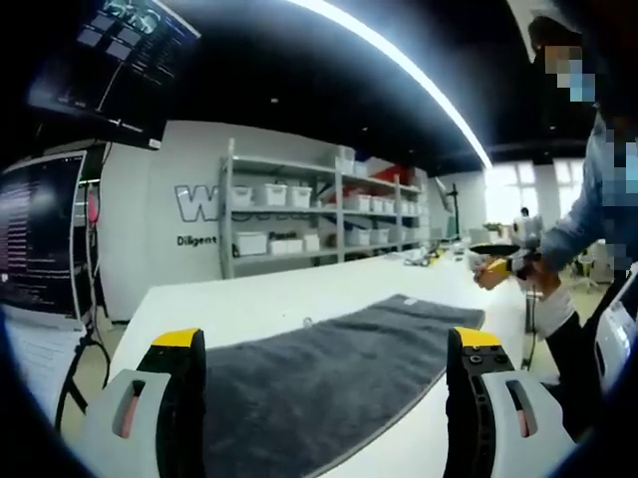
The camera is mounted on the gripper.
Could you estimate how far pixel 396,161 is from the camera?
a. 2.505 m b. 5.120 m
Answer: b. 5.120 m
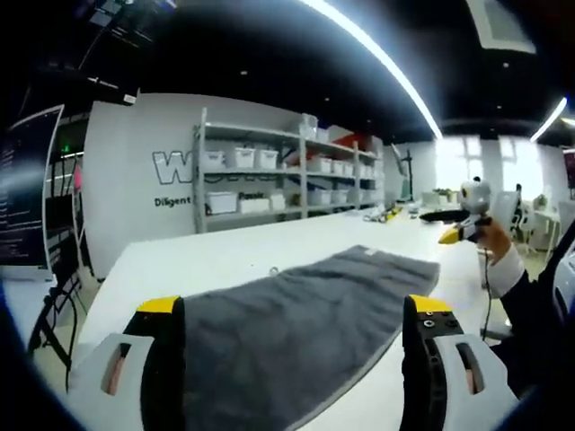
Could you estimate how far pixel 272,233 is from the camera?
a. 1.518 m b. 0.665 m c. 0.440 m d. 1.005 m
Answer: d. 1.005 m
